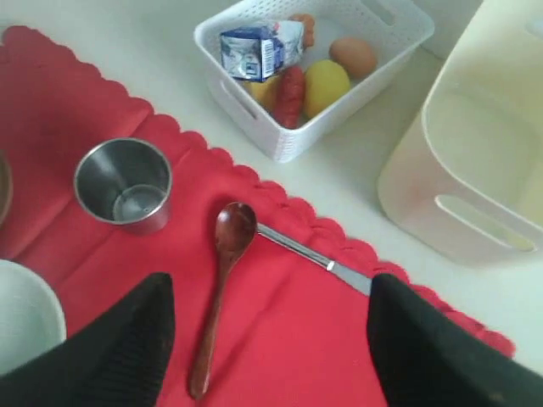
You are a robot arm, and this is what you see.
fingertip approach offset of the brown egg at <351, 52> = 0.40 meters.
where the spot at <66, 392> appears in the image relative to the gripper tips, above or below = Below.
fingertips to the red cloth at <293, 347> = 0.29 meters.
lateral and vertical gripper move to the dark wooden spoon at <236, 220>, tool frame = Left 0.03 meters, down 0.10 meters.
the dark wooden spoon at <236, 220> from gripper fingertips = 0.29 meters.
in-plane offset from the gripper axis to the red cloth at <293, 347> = Right 0.02 meters, down 0.20 meters.
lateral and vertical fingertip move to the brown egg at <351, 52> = Right 0.10 meters, up 0.05 meters.
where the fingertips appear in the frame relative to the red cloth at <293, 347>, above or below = Above.
